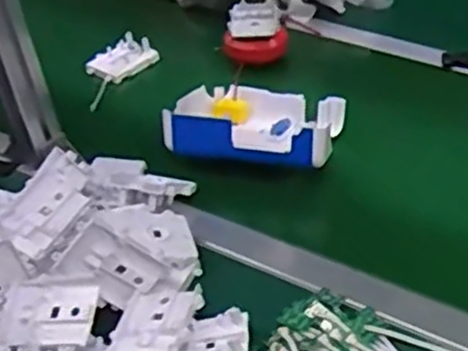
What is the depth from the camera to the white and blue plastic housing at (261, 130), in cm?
83.0
